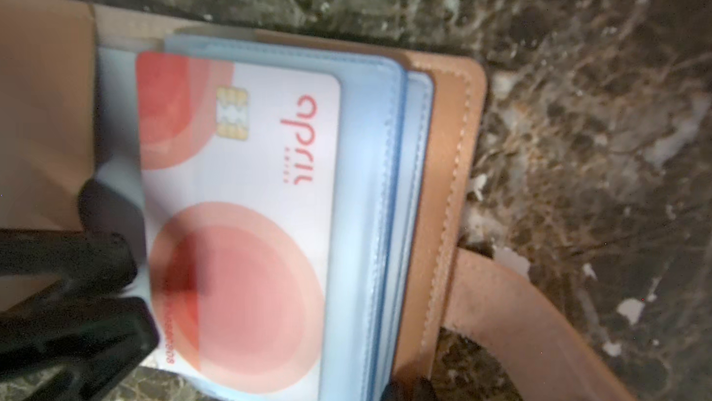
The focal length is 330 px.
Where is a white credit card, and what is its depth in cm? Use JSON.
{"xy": [236, 124], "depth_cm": 7.6}
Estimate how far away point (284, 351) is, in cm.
8.8
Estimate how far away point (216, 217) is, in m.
0.083
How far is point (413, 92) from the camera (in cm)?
7.2
